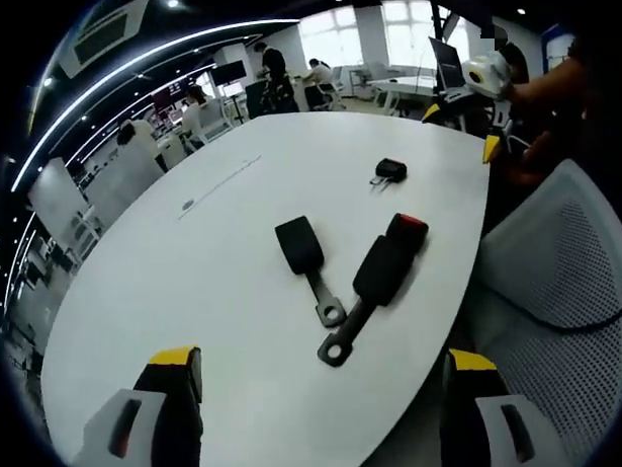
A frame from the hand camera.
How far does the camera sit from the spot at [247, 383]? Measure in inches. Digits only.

7.2

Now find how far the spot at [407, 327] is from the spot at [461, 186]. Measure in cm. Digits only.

29.3

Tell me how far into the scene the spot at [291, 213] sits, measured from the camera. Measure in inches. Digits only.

14.1

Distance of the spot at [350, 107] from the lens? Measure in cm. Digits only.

305.6

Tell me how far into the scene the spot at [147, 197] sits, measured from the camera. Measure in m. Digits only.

0.667

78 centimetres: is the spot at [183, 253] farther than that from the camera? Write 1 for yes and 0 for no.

0

